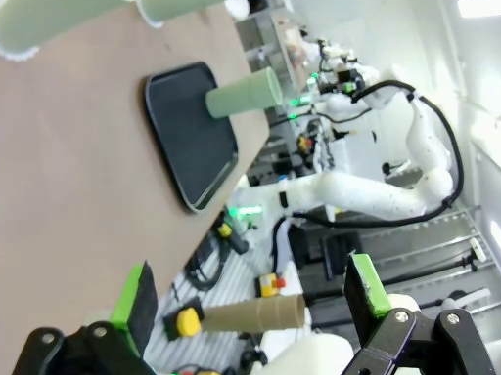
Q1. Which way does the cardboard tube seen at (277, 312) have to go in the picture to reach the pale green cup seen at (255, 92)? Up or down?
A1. up

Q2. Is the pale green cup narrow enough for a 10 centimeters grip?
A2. yes

